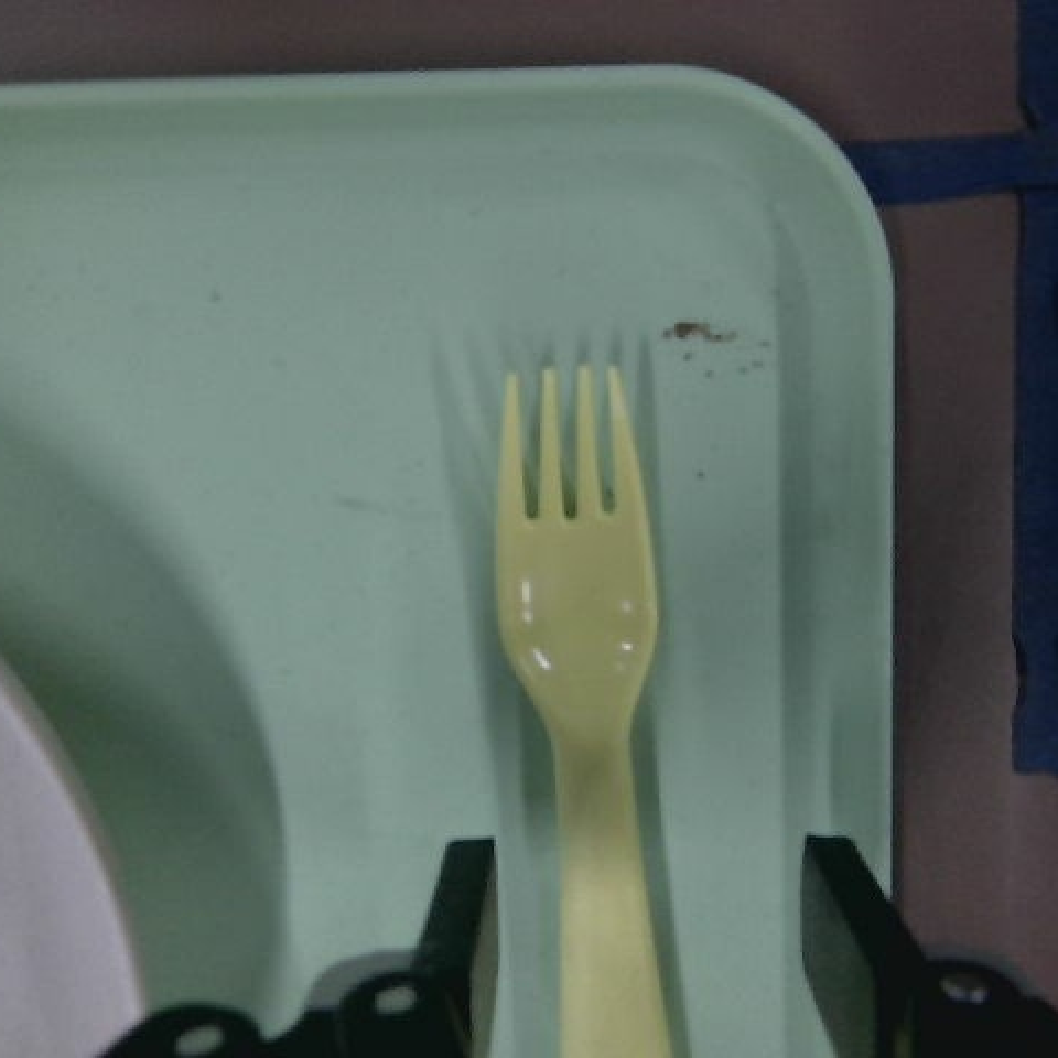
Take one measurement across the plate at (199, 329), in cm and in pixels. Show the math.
True span ≈ 14.1 cm
Opposite edges: (378, 76), (378, 951)
Span in the image = 951 - 76 = 875 px
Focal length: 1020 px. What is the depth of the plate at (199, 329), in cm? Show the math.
Depth = focal length · true span / span in the image = 1020 · 14.1 / 875 = 16.4 cm
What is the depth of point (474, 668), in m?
0.169
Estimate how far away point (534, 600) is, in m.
0.162
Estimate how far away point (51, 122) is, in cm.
15.4
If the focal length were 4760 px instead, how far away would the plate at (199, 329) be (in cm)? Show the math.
Depth = focal length · true span / span in the image = 4760 · 14.1 / 875 = 76.7 cm
